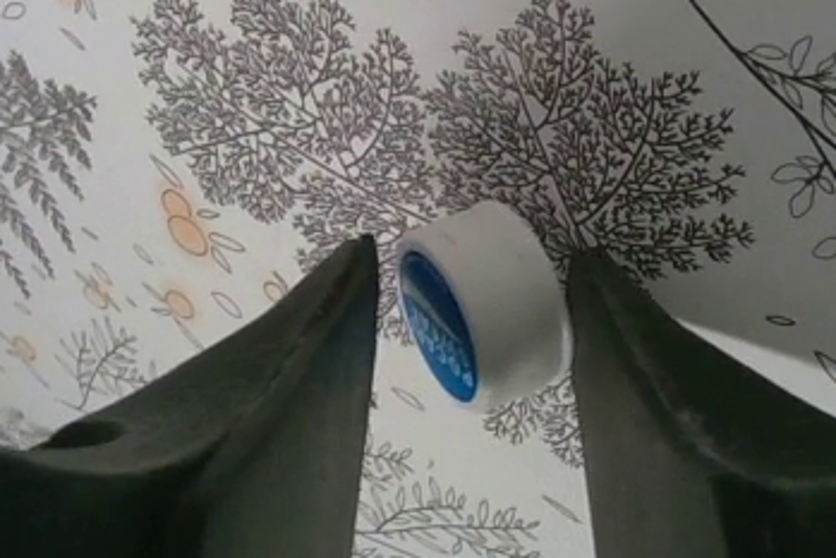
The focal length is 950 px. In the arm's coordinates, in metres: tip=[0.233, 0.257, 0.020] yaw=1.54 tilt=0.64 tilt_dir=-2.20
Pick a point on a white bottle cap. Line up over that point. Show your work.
White bottle cap: at (485, 300)
Where the gripper would land: (472, 263)
Gap right in the image ≈ 0.008 m
Gap up in the image ≈ 0.002 m
Image right, in the arm's axes = (cos(yaw), sin(yaw)) = (cos(1.54), sin(1.54)) = (0.031, 1.000)
Image up, in the arm's axes = (-sin(yaw), cos(yaw)) = (-1.000, 0.031)
Move = gap right × image right + gap up × image up = 0.008 × (0.031, 1.000) + 0.002 × (-1.000, 0.031) = (-0.002, 0.008) m
Goal = tip + move = (0.233, 0.257) + (-0.002, 0.008) = (0.231, 0.265) m
Length of the move = √((-0.002)² + 0.008²) = 0.008 m
Lined up to begin with (within 0.02 m)? 0.008 < 0.02, so yes
